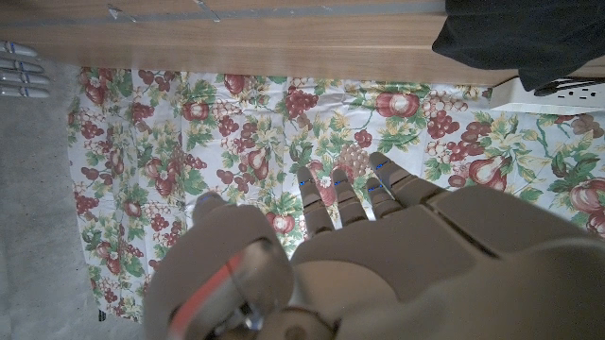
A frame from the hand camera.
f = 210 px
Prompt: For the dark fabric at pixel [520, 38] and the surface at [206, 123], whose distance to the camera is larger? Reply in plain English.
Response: The surface at [206, 123] is further.

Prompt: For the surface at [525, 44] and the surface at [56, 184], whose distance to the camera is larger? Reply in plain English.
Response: The surface at [56, 184] is further.

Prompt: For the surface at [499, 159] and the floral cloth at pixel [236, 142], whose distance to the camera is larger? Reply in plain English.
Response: The floral cloth at pixel [236, 142] is further.

